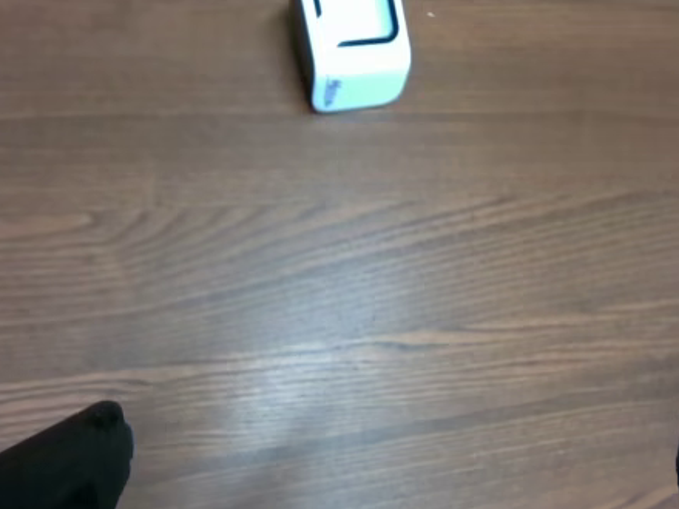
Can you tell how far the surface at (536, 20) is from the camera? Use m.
0.563m
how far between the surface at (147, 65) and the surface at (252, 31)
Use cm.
10.2cm
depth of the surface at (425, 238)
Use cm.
45.0cm
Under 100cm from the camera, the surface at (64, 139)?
yes
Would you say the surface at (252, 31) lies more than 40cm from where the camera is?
yes
